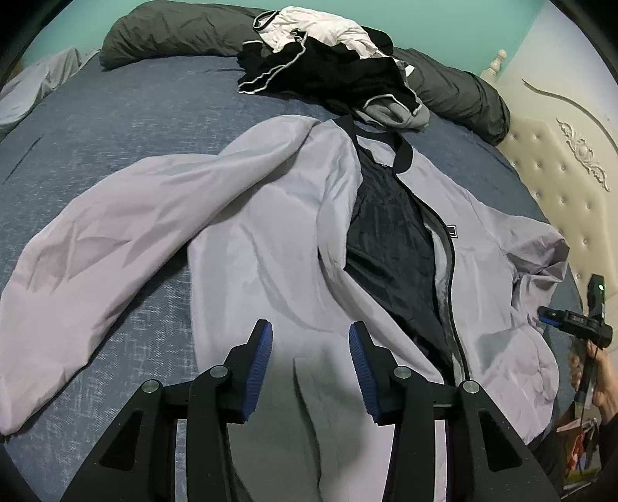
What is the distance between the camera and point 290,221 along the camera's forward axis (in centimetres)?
22.5

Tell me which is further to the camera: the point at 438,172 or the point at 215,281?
the point at 438,172

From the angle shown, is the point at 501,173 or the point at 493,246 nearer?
the point at 493,246

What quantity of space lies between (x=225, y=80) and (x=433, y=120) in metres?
0.71

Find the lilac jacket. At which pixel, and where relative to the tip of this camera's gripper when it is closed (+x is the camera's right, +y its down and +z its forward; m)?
(270, 239), offset (-0.035, -0.055, 0.080)

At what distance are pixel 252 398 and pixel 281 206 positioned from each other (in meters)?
0.19

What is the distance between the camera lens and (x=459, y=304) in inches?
10.13

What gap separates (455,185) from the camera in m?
0.42

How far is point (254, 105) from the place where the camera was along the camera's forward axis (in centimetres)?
36.7

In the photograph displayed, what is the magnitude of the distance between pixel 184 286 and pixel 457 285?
0.32 metres

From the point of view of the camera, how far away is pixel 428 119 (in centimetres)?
53.6

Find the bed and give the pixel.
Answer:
(115, 115)

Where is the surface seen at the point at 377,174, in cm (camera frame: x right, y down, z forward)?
(10.7, -13.9, 34.7)

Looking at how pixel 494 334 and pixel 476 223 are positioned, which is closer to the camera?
pixel 494 334

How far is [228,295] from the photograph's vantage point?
0.576 feet

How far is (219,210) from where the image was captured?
0.20 m

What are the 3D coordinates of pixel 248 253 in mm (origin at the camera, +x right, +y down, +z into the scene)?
(-53, -8, 202)

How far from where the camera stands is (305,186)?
26.0cm

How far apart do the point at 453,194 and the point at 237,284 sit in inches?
17.20
